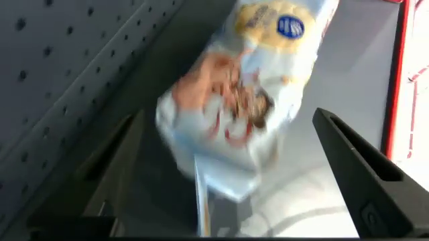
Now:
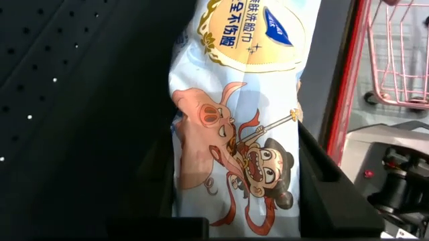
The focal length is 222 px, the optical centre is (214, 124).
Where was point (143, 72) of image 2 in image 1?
hidden
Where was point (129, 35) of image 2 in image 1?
[166, 81]
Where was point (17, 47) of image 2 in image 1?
[55, 90]
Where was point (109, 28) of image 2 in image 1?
[145, 69]
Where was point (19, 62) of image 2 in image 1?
[52, 107]
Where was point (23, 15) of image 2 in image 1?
[70, 57]
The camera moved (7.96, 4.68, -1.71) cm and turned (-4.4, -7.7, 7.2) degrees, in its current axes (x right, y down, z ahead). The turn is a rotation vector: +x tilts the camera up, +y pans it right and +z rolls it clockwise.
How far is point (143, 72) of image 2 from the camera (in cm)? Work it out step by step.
Match in image 1: hidden, so can't triangulate
Estimated depth ≈ 26.0 cm
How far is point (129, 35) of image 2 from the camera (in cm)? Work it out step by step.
Match in image 1: (166, 81)
Lens distortion: small
Corrected for the turn = (166, 81) rotated by (4.4, 7.7, -7.2) degrees = (190, 69)
Parallax in x = 190 - 129 = 61 px
Pixels from centre = 190 - 214 = -24 px
Depth = (focal length × move right - pixels from centre × move ahead) / parallax = (222 × 7.96 - (-24) × (-1.71)) / 61 = (1767.12 - 41.04) / 61 = 1726.08 / 61 = 28.3 cm
